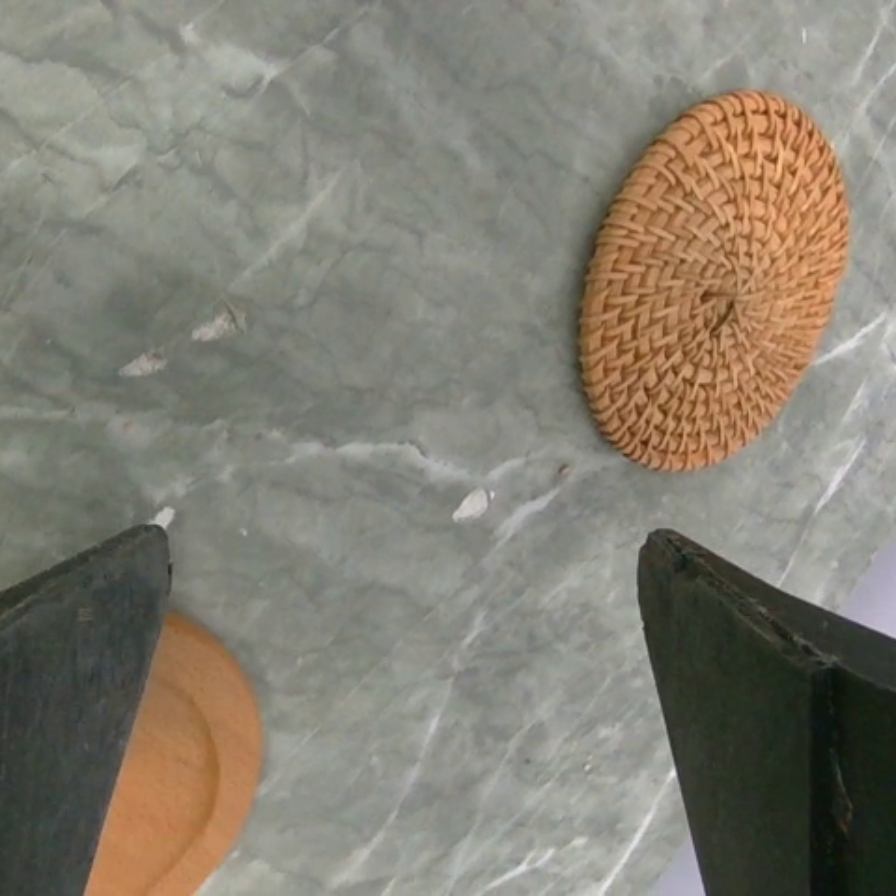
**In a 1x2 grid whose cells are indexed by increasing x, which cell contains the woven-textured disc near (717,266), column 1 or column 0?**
Column 1.

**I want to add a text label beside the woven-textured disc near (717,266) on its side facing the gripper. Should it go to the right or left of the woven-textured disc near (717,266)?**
Left.

